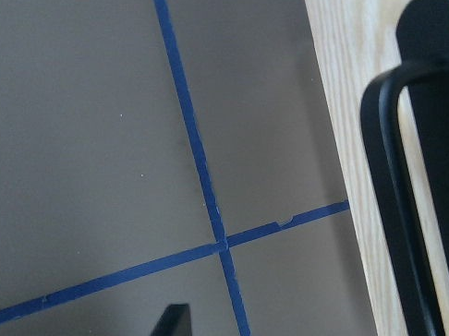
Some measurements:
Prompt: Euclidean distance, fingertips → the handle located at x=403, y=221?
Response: Distance is 4.7 centimetres.

